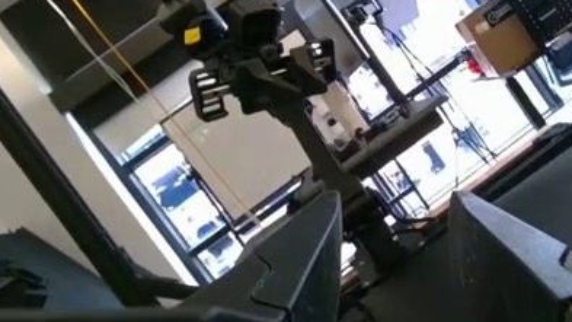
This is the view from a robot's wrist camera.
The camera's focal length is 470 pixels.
The width across the cardboard box at column 491, row 28 works out to 0.27 m.
Along the camera's viewing axis, the cardboard box at column 491, row 28 is 2.39 m out.
Along its longest axis, the cardboard box at column 491, row 28 measures 0.38 m.
